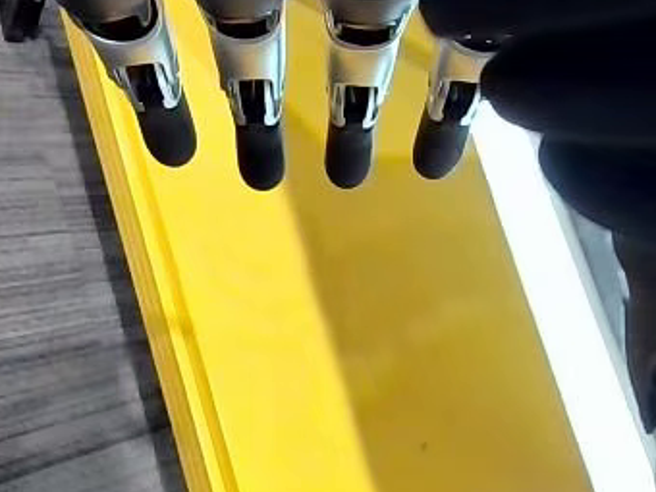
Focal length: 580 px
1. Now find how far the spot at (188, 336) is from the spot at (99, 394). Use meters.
0.211
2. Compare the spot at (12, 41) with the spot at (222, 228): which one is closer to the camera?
spot at (222, 228)
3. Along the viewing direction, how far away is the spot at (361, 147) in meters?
0.173
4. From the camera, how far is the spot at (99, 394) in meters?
0.597
